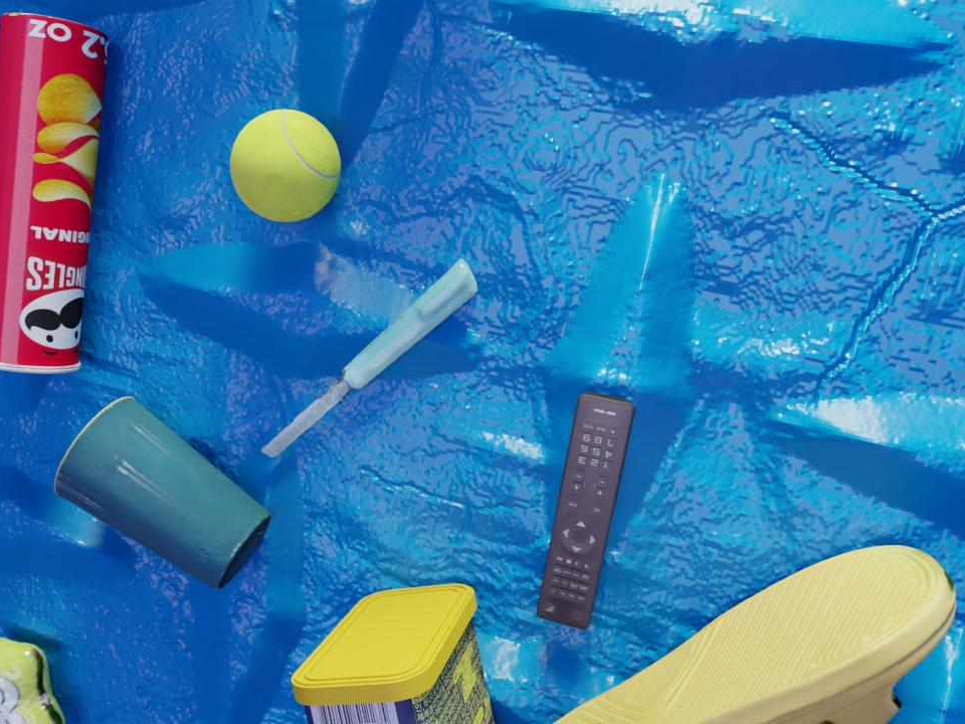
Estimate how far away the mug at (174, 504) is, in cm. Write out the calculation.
Edges: (79, 432), (242, 565)
Physical size: about 13.5 cm
Size in the image = sqrt((242 - 79)^2 + (565 - 432)^2) = 210 px
Focal length: about 920 px
Distance = focal length * physical size / size in the image = 920 * 13.5 / 210 = 59.1 cm
